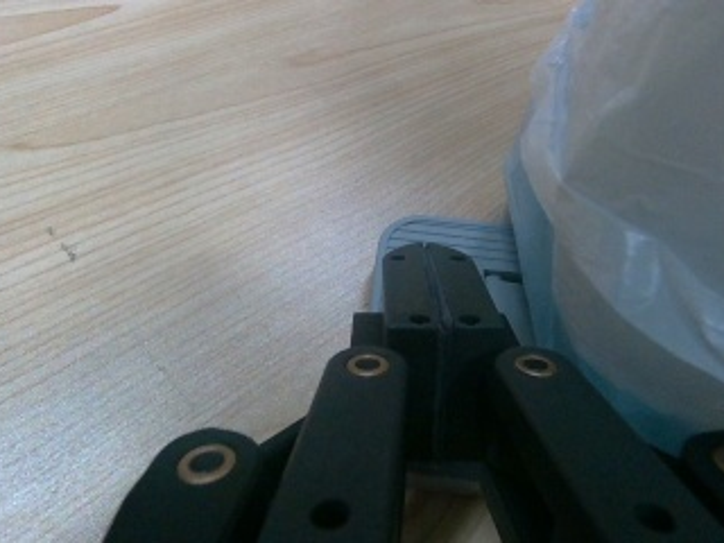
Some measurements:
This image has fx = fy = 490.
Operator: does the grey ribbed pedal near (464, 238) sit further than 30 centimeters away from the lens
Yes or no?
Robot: no
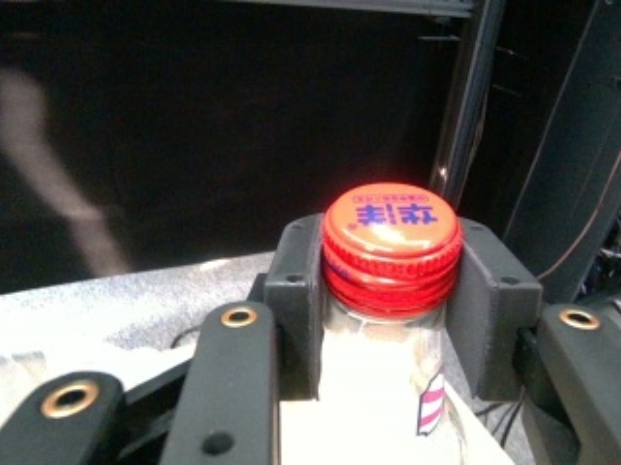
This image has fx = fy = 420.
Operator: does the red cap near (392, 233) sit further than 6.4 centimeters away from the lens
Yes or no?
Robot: yes
